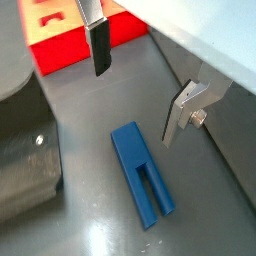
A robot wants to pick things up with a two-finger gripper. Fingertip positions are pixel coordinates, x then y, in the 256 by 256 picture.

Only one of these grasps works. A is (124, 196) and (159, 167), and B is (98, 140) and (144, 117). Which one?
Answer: A

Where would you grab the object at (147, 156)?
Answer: [[117, 184], [159, 159]]

